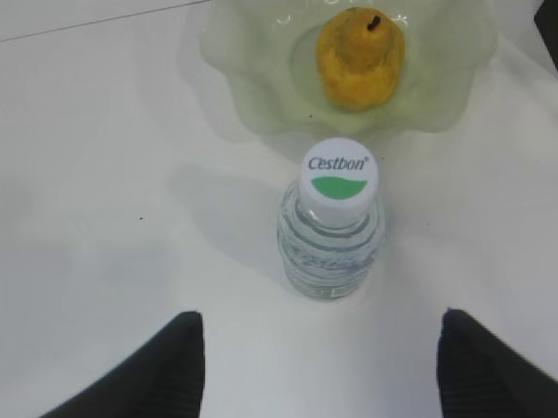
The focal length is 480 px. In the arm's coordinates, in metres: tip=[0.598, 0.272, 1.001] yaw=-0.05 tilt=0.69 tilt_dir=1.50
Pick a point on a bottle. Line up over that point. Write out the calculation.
Bottle: at (332, 222)
Going straight down, the gripper lands at: (311, 369)
Error right in the image: about 0.006 m
Error up in the image: about 0.053 m
Image right, in the arm's axes = (cos(yaw), sin(yaw)) = (cos(-0.05), sin(-0.05)) = (0.999, -0.050)
Image up, in the arm's axes = (-sin(yaw), cos(yaw)) = (0.050, 0.999)
Move = error right * image right + error up * image up = 0.006 * (0.999, -0.050) + 0.053 * (0.050, 0.999) = (0.009, 0.053) m
Target = tip + move = (0.598, 0.272) + (0.009, 0.053) = (0.607, 0.325) m
Length of the move = sqrt(0.009^2 + 0.053^2) = 0.054 m
Lined up to begin with (within 0.02 m)? 0.054 >= 0.02, so no
